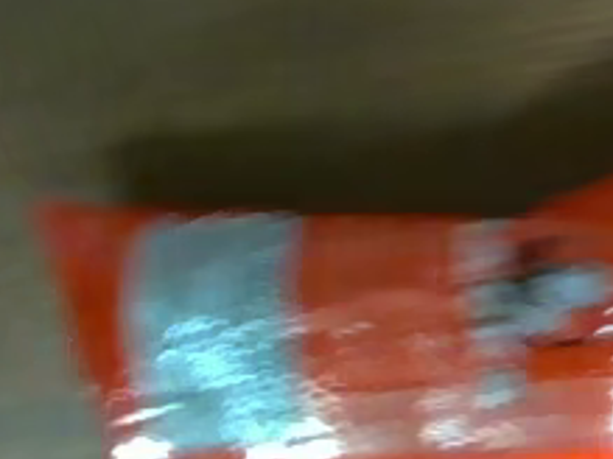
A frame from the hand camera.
Next: the surface at (536, 253) or the surface at (43, 138), which is closer to the camera?
1. the surface at (536, 253) 2. the surface at (43, 138)

1.

Next: the surface at (513, 326) or the surface at (169, 340), which is closer to the camera?
1. the surface at (513, 326) 2. the surface at (169, 340)

1.

Let me know the depth of the surface at (306, 191).
1. 42.0 cm 2. 19.4 cm

2.

I'm wondering how far the surface at (536, 253) is from the surface at (513, 326).
1. 2.4 cm 2. 1.3 cm

2.

